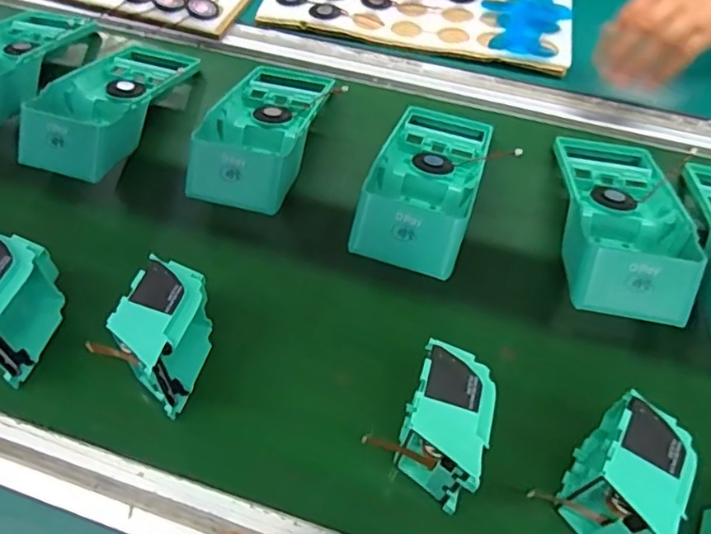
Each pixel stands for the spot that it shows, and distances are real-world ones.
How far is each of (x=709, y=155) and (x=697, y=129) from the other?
30 millimetres

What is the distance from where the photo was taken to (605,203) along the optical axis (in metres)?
0.474

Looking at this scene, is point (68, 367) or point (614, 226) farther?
point (614, 226)

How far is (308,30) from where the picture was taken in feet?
1.974

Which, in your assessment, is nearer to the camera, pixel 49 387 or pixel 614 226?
pixel 49 387

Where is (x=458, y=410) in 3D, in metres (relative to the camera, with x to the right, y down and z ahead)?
(0.053, 0.075, 0.312)

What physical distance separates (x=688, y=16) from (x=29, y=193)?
0.571m

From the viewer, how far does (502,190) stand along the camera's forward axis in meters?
0.498

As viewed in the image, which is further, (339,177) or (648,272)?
(339,177)

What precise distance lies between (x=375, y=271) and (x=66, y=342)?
0.229 m

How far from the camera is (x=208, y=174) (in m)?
0.441

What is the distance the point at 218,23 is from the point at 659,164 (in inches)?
17.73

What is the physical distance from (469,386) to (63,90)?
0.422m

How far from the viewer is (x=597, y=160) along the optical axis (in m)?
0.507

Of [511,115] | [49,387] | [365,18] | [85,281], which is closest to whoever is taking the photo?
[49,387]

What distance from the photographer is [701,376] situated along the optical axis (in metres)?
0.424

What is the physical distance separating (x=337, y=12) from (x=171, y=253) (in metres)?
0.333

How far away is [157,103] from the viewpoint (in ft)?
1.729

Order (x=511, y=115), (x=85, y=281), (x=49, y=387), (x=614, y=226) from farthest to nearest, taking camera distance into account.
1. (x=511, y=115)
2. (x=614, y=226)
3. (x=85, y=281)
4. (x=49, y=387)

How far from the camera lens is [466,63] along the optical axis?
1.924ft

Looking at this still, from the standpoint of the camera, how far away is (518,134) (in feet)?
1.721

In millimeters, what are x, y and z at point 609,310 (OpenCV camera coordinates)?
(172, 29, 409)

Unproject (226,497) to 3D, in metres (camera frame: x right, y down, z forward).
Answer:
(-0.078, 0.138, 0.347)
